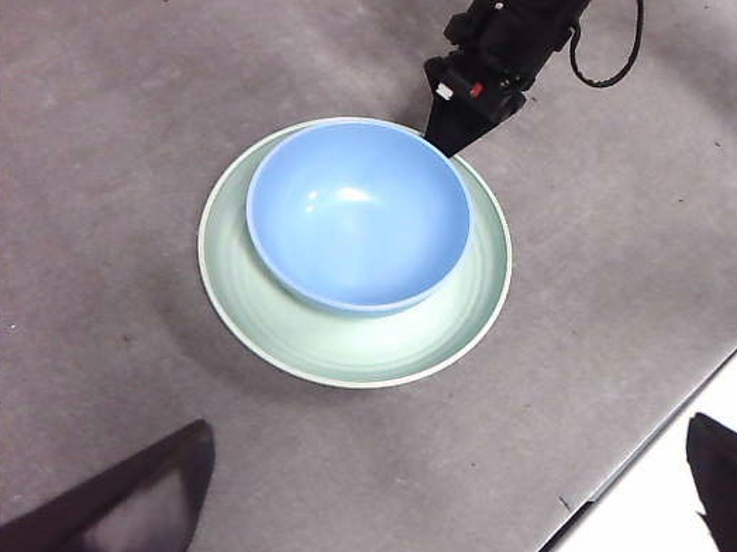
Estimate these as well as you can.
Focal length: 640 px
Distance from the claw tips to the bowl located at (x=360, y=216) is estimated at 34 cm.
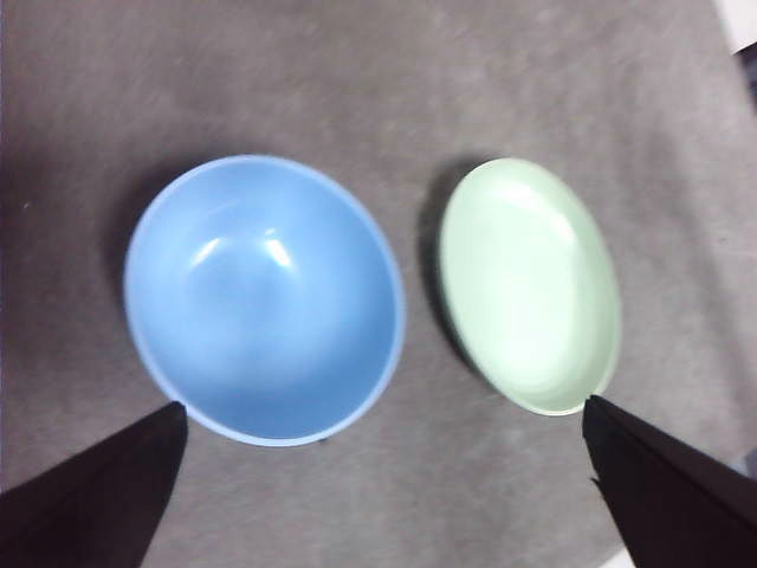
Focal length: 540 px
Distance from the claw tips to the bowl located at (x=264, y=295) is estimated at 19 cm.
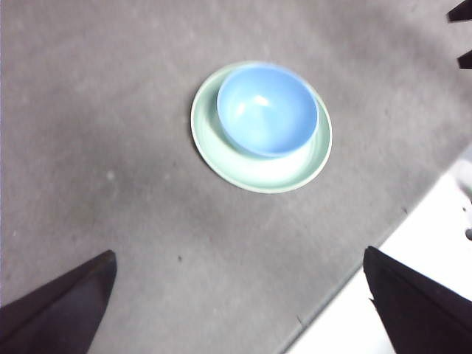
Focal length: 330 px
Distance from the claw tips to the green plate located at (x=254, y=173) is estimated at 33 cm.
